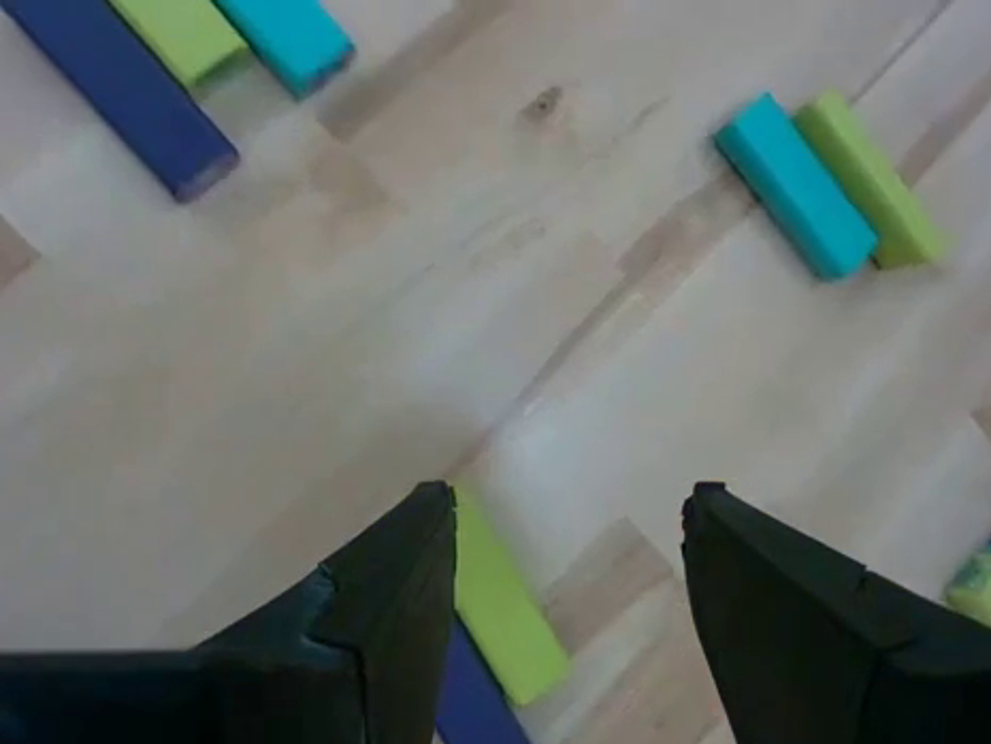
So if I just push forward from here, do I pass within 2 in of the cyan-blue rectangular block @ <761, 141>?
No

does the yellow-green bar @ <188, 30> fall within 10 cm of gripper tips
No

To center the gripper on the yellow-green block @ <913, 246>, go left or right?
Right

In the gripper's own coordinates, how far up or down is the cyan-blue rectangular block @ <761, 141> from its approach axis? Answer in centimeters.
5.5 cm up

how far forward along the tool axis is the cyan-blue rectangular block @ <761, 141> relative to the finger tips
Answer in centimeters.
18.1 cm

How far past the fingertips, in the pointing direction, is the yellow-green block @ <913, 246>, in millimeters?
174 mm

